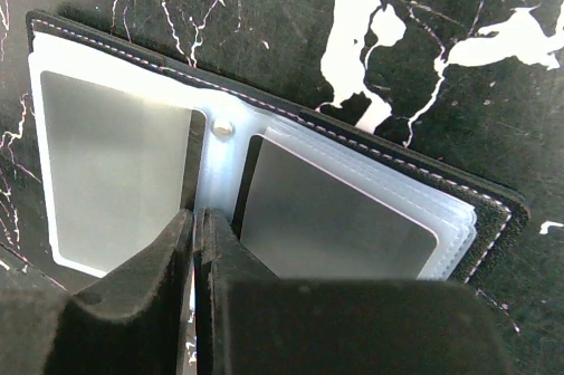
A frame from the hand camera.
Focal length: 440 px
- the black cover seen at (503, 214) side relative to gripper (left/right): right
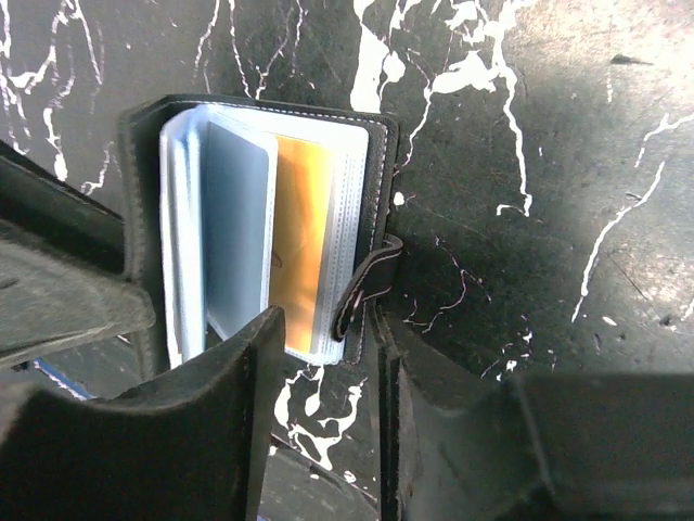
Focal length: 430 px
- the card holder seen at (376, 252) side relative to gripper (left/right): right
